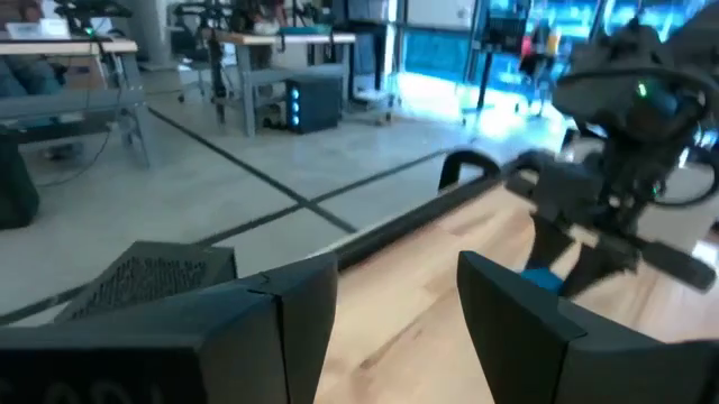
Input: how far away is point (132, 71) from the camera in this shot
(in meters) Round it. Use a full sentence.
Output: From where the picture was taken, point (132, 71) is about 2.4 m away.
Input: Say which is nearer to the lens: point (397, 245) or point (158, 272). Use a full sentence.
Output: Of point (397, 245) and point (158, 272), the lower depth value goes to point (397, 245).
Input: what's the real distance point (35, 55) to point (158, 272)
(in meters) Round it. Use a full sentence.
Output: The straight-line distance between point (35, 55) and point (158, 272) is 2.3 m.
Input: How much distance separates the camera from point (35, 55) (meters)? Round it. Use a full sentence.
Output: Relative to the camera, point (35, 55) sits at a depth of 2.2 m.
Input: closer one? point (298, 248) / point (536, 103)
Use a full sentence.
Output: From the camera's viewpoint, the closer of point (298, 248) and point (536, 103) is point (298, 248).
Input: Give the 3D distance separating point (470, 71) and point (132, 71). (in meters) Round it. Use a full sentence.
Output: The segment joining point (470, 71) and point (132, 71) has a length of 3.6 m.
